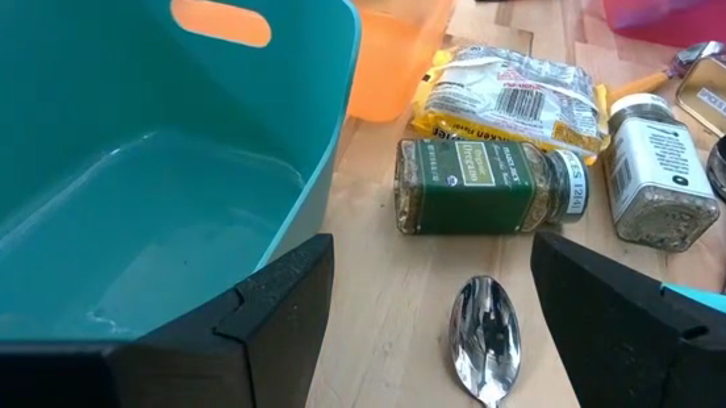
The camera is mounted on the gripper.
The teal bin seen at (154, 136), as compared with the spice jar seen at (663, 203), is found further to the left in the image.
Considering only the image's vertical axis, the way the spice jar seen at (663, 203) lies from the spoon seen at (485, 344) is up.
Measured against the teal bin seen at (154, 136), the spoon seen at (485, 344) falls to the right in the image.
